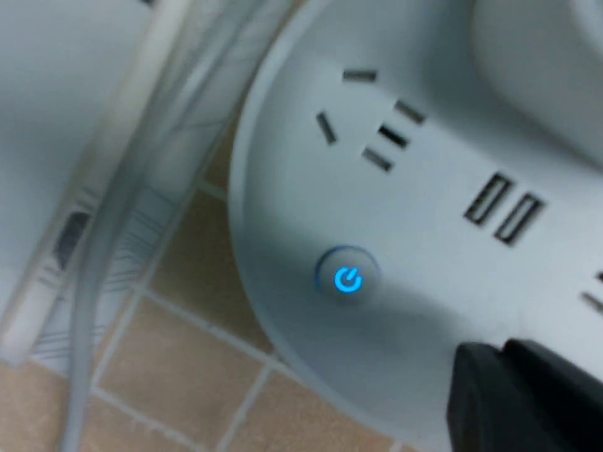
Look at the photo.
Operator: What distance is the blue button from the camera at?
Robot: approximately 142 millimetres
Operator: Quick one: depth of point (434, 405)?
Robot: approximately 150 millimetres
